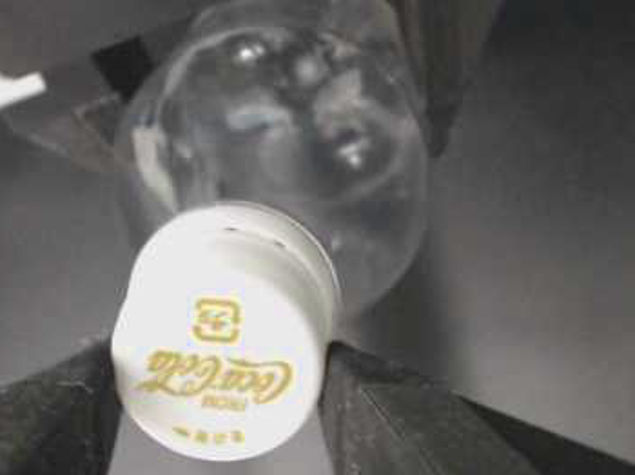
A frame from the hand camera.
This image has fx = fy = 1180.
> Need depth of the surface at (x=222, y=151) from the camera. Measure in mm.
210 mm
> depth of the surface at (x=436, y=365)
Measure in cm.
36.3 cm
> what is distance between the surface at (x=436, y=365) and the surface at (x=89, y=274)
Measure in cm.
11.1 cm
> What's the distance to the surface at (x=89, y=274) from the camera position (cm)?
36.4 cm
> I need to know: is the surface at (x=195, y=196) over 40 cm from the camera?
no
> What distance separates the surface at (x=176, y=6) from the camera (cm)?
15.8 cm
